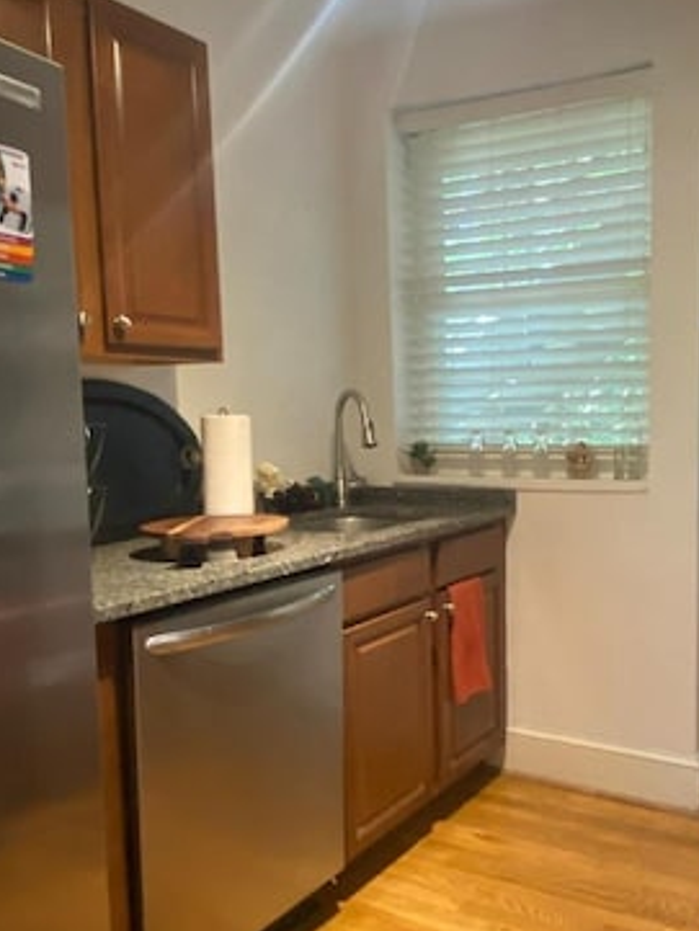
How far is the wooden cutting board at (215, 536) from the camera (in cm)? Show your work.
Edge pixels: (148, 539), (288, 519)
Real size ≈ 33.2 cm
Size in pixels = √((288 − 148)² + (539 − 519)²) = 141 px
Focal length ≈ 880 px
Depth = focal length × real size ÷ size in pixels = 880 × 33.2 ÷ 141 = 207.2 cm
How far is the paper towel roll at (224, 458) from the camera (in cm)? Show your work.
Edge pixels: (225, 411), (228, 518)
Real size ≈ 26.7 cm
Size in pixels = √((228 − 225)² + (518 − 411)²) = 107 px
Depth = focal length × real size ÷ size in pixels = 880 × 26.7 ÷ 107 = 219.6 cm
